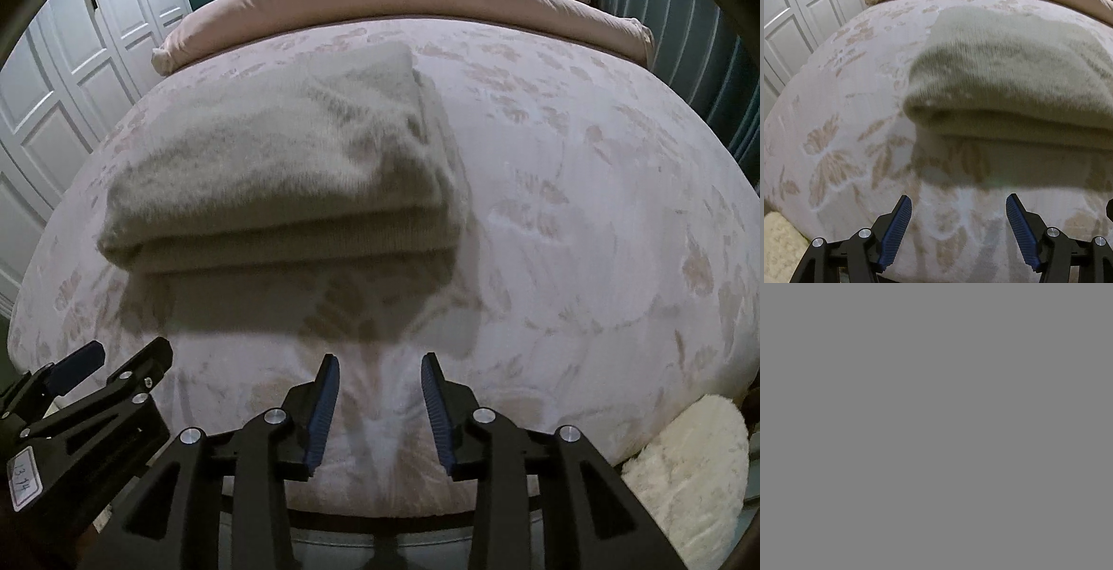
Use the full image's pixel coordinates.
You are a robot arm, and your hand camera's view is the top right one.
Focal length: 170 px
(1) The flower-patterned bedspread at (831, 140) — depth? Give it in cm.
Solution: approximately 18.0 centimetres
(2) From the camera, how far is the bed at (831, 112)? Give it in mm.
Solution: approximately 207 millimetres
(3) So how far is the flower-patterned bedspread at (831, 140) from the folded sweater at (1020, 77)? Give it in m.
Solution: approximately 0.202 metres
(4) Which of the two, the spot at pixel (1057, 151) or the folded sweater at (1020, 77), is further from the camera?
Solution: the spot at pixel (1057, 151)
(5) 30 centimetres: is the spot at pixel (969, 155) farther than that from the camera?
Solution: no
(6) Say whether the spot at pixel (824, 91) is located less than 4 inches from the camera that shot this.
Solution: no
